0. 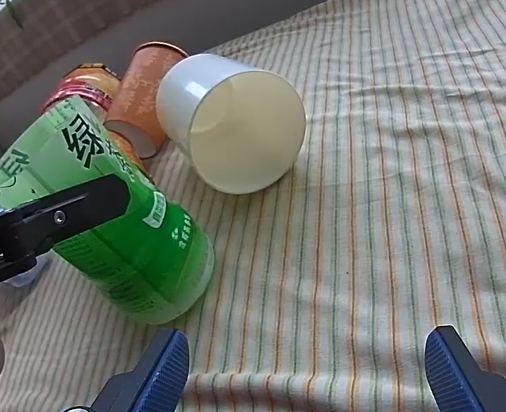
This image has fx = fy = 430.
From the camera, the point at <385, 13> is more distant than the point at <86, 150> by 7.0 in.
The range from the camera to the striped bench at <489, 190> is 7.3 in.
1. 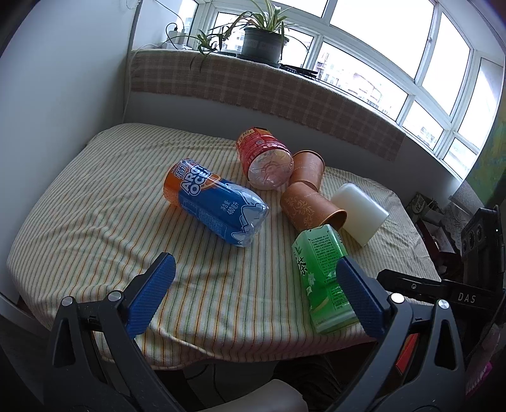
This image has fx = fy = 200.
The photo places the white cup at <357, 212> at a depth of 10.8 in.
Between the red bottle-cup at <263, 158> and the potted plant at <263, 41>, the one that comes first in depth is the red bottle-cup.
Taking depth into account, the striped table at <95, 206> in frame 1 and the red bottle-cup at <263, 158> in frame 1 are 10.2 in apart.
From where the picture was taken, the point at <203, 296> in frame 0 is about 9.1 in away.
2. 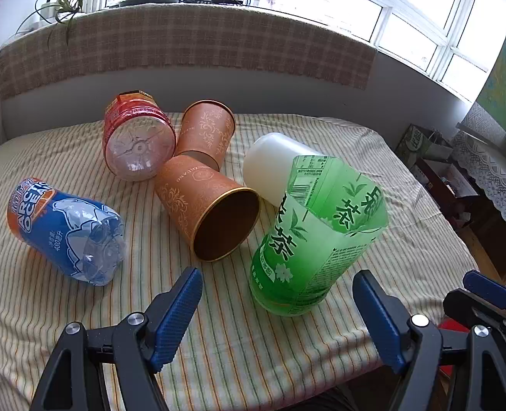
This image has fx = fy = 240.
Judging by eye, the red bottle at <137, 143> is 8.8 in from the camera.
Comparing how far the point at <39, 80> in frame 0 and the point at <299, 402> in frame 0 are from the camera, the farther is the point at <39, 80> in frame 0.
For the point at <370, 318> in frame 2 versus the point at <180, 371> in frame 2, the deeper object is the point at <180, 371> in frame 2.
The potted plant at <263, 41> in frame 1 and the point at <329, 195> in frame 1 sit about 19.2 in from each other.
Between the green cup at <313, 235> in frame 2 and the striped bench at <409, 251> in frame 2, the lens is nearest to the green cup.
